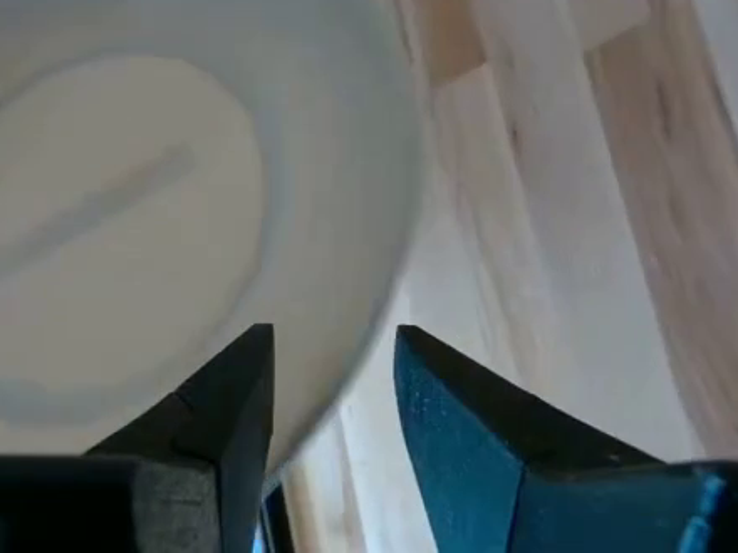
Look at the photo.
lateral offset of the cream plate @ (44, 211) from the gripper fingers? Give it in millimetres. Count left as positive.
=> 93
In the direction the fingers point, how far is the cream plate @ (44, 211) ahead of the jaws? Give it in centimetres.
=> 7.8
